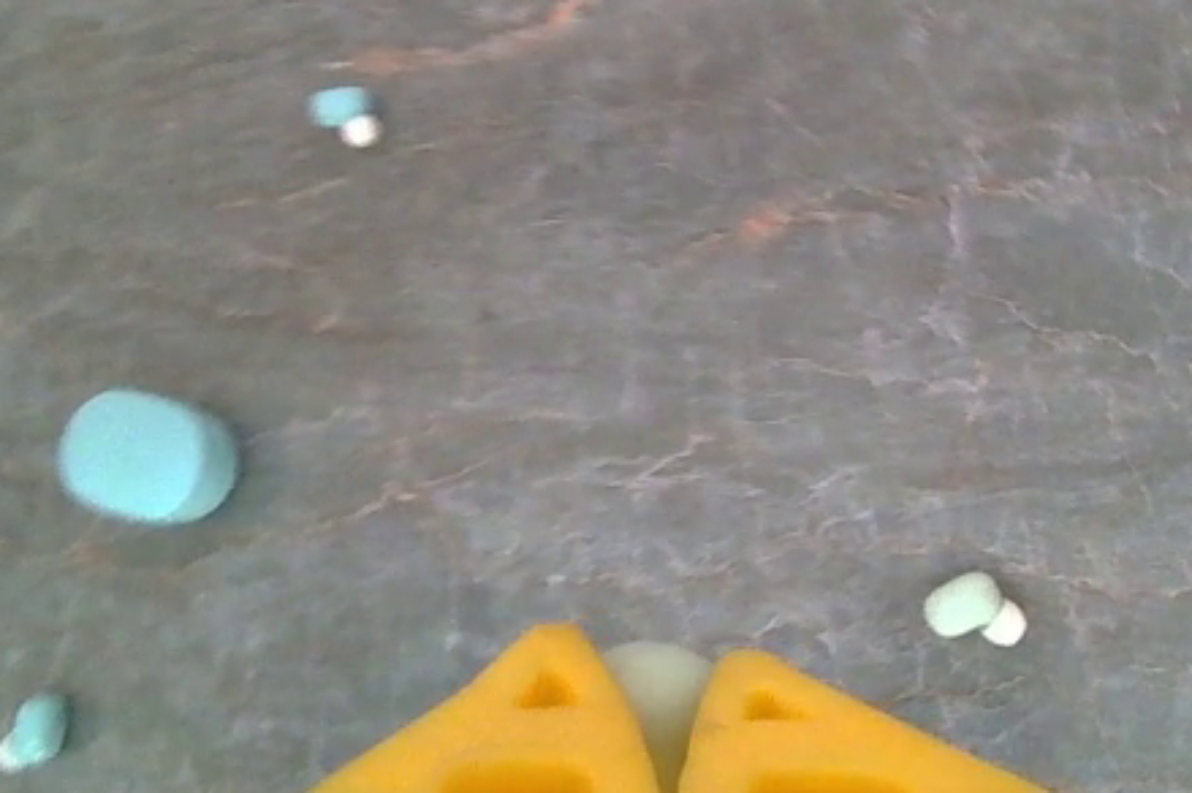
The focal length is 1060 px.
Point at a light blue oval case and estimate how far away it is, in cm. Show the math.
Pixel: (145, 457)
Opposite edges: (63, 438), (235, 481)
Apparent span = sqrt((235 - 63)^2 + (481 - 438)^2) = 177 px
Physical span ≈ 6.2 cm
Distance from the camera = focal length * physical span / apparent span = 1060 * 6.2 / 177 = 37.1 cm
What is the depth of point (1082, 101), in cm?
33.0
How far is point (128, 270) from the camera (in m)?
0.407
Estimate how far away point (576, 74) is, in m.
0.378
